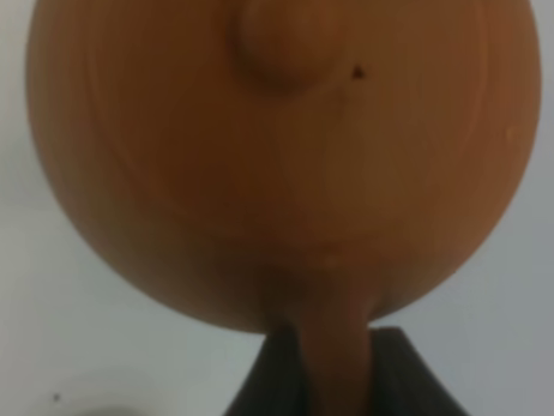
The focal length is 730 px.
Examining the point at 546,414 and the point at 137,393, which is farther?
the point at 546,414

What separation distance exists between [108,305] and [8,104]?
0.095 m

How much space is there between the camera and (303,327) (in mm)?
110

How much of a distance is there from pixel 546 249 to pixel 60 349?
26.6cm

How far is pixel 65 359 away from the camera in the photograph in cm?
28.3

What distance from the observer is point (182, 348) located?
0.336 m

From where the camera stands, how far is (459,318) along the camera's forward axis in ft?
1.396

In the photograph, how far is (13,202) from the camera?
0.793 ft

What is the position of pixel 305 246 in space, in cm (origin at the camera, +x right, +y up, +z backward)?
(0.5, -0.6, -12.3)

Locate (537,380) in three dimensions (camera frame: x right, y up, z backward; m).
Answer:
(0.151, -0.100, -0.425)

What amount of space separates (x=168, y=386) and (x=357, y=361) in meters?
0.250

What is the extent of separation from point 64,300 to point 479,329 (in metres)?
0.248

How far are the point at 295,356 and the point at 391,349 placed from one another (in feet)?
0.046

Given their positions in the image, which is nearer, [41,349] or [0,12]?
[0,12]

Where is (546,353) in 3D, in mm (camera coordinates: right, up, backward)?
(155, -83, -421)

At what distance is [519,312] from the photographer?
0.415 m

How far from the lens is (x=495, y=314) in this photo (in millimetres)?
418

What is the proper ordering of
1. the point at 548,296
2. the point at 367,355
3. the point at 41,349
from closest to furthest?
the point at 367,355 < the point at 41,349 < the point at 548,296

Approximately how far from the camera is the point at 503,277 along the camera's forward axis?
413 millimetres

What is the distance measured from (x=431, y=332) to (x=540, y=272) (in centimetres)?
7.2

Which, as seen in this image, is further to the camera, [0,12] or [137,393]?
[137,393]

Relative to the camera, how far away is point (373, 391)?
0.100 meters

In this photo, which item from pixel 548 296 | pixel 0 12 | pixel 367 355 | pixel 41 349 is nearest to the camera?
pixel 367 355
